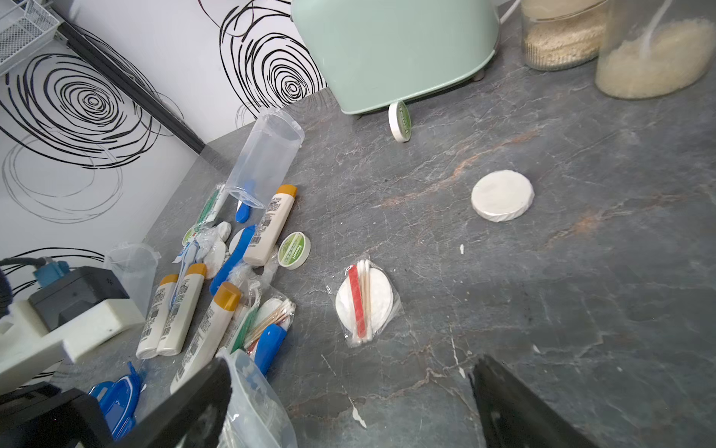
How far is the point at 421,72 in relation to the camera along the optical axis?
1.035 feet

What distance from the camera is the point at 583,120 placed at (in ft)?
0.751

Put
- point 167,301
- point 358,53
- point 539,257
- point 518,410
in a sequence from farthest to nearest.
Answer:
point 167,301, point 358,53, point 539,257, point 518,410

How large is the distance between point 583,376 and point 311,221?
28.8 cm

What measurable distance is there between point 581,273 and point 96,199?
36.73 inches

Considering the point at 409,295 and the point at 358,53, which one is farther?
the point at 358,53

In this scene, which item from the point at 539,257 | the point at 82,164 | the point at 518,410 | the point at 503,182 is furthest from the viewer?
the point at 82,164

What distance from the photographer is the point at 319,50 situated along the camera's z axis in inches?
13.32

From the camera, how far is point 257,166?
388 mm

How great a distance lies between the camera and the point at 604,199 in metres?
0.190

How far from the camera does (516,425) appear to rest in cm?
7.4

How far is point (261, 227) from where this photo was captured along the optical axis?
34.2 centimetres

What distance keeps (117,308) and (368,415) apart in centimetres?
18.3

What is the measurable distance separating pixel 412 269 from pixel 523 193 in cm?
10.8

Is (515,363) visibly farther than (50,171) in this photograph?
No

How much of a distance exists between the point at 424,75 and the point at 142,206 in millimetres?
802

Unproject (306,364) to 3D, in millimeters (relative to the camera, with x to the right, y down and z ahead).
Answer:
(-48, 123, 238)

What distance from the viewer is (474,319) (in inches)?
7.51

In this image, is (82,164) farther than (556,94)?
Yes

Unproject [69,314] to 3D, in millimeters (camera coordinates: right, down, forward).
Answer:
(-167, 49, 143)

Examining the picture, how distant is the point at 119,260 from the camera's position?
45.1 centimetres

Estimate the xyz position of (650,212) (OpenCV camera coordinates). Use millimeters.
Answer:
(194, -7, 173)

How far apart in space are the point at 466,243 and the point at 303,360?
181 millimetres
